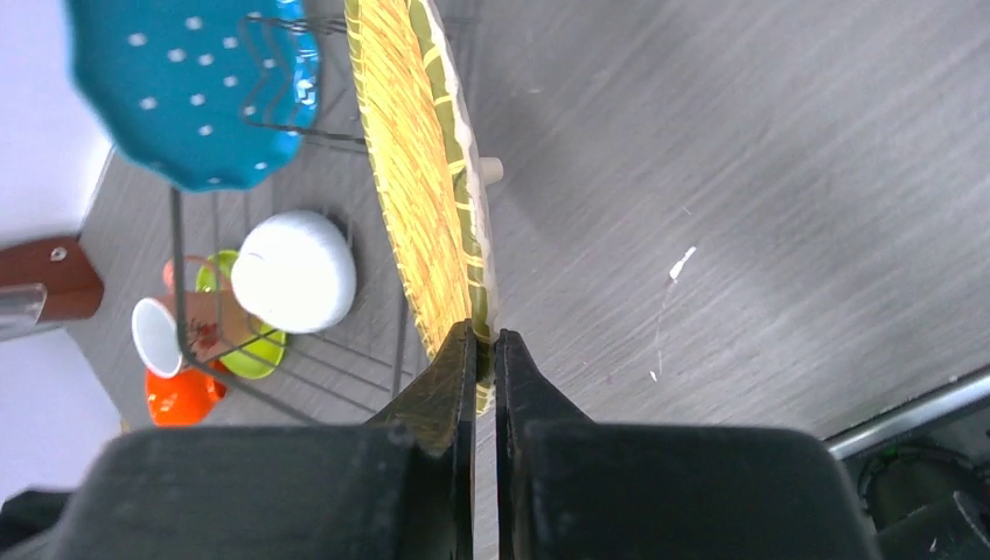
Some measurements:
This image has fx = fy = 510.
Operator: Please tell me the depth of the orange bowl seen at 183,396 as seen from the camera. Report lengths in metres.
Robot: 0.566 metres
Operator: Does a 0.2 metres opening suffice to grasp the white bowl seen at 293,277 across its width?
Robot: Yep
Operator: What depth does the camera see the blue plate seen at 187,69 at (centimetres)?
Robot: 37.6 centimetres
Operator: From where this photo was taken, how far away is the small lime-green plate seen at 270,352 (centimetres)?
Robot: 57.0 centimetres
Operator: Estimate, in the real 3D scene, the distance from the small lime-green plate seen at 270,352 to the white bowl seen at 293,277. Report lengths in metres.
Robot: 0.184 metres
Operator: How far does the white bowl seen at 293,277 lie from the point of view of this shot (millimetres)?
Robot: 430 millimetres
